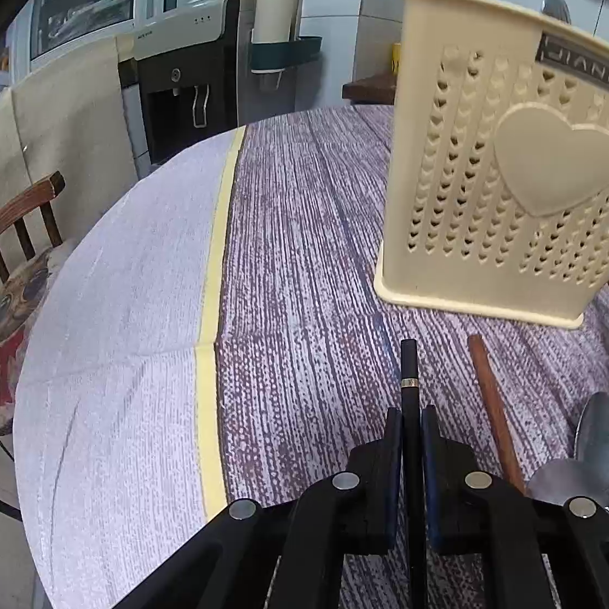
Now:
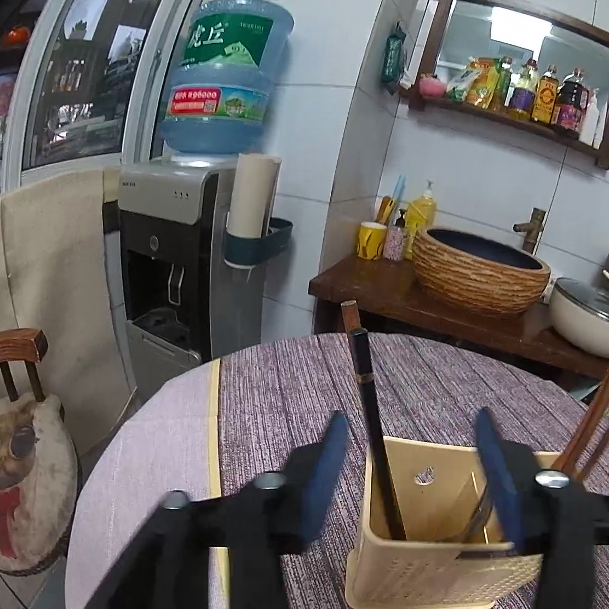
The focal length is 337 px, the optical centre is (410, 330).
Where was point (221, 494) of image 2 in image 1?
[230, 201]
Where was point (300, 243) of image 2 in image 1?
[331, 61]
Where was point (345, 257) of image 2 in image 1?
[379, 73]
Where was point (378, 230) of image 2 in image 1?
hidden
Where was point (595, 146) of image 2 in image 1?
out of view
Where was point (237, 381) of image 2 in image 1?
[263, 133]
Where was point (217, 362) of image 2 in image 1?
[243, 127]
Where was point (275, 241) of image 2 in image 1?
[304, 49]
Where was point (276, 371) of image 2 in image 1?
[307, 124]
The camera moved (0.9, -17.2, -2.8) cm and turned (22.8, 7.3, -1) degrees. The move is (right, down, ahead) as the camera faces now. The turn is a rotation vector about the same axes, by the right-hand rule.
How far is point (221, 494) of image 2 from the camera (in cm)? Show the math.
Same point in image 1: (230, 201)
Lens distortion: too large to triangulate
Depth ≈ 25.9 cm
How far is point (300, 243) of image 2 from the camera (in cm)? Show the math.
Same point in image 1: (331, 61)
Lens distortion: too large to triangulate
Depth ≈ 81.5 cm
